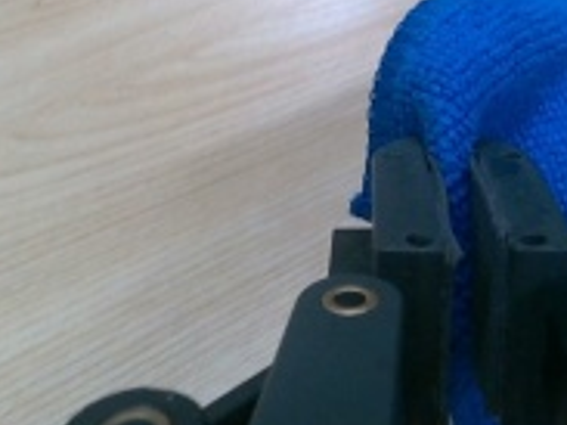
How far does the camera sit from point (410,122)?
Around 11.1 cm.

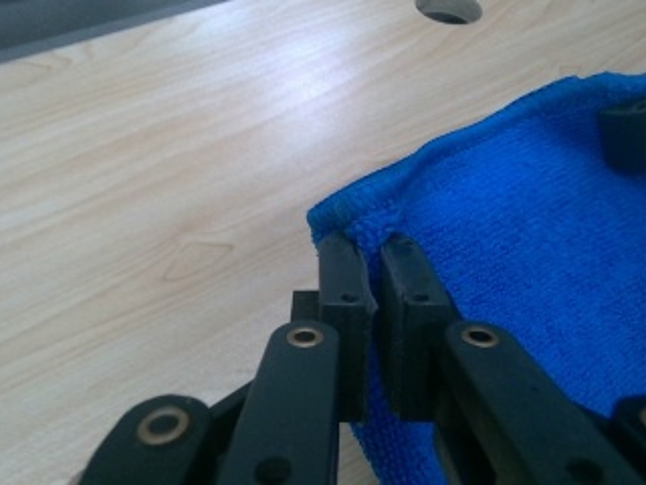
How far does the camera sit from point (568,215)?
Around 12.7 cm.

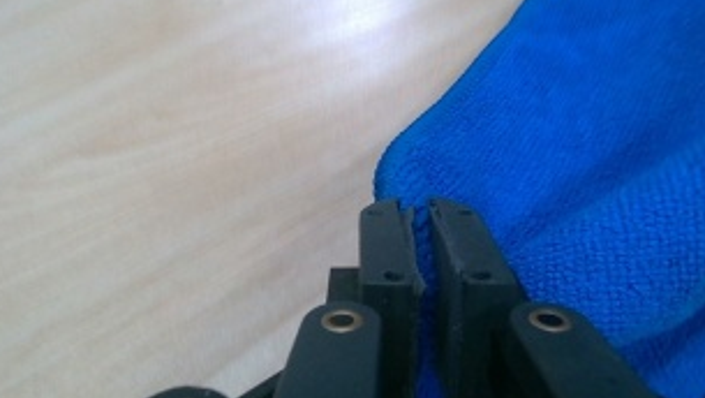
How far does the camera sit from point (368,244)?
Around 8.9 cm.

